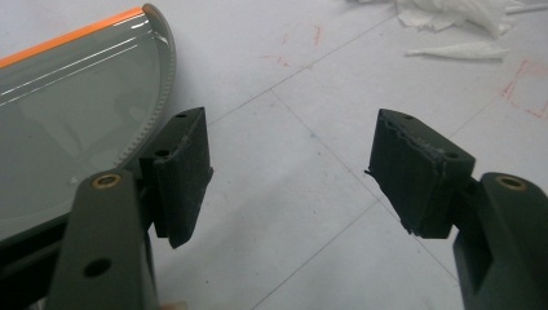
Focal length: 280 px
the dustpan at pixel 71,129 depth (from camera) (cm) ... 16.4
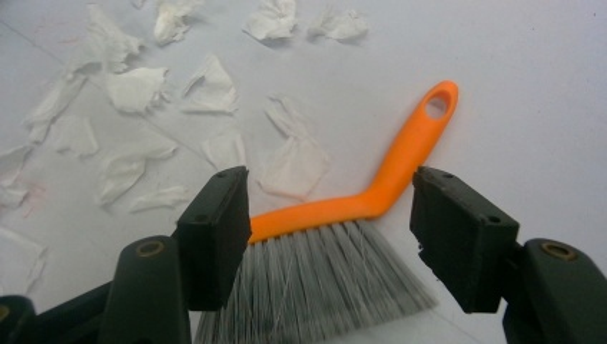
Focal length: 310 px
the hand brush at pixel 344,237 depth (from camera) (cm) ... 18.7
